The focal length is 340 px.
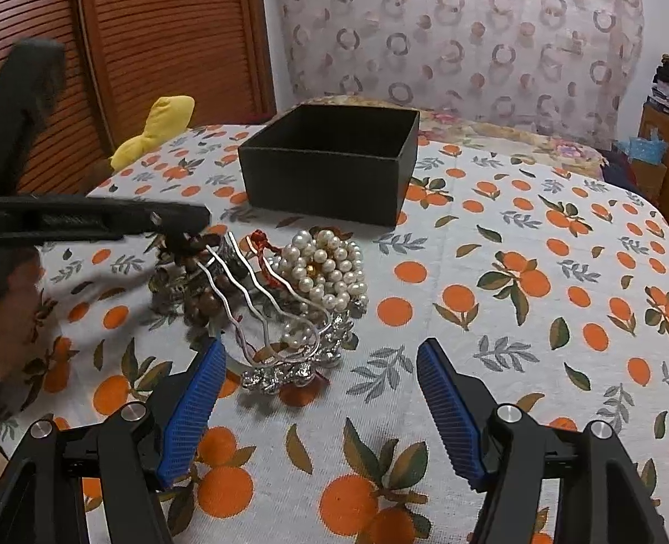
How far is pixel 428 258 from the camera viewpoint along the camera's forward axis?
23.1cm

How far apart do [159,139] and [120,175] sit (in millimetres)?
263

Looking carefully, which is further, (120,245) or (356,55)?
(356,55)

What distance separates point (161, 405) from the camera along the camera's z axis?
0.242 ft

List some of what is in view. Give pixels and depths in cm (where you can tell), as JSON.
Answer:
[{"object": "silver hair fork", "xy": [257, 284], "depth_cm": 19.1}, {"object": "wooden slatted wardrobe", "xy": [74, 23], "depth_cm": 50.3}, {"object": "open black box", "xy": [332, 164], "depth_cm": 23.5}, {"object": "pearl bracelet", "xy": [329, 267]}, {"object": "yellow plush toy", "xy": [157, 128], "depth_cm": 58.1}]

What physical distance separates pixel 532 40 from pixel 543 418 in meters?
2.136

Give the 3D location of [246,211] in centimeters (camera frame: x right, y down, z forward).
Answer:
(-7.6, -5.2, 28.7)

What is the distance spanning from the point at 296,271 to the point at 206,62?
3.796 feet

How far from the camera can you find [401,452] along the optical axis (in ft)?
0.448

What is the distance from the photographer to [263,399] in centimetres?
16.0

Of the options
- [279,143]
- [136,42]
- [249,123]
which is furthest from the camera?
[249,123]

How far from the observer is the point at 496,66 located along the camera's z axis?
1.590 metres

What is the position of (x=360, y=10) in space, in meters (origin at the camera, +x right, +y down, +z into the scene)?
(0.179, -1.607, 1.656)

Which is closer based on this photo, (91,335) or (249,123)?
(91,335)

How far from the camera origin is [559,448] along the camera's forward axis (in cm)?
6.4

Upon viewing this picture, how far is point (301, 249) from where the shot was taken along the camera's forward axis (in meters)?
0.192

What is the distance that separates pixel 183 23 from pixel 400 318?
115.8 centimetres

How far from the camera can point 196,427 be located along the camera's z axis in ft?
0.264
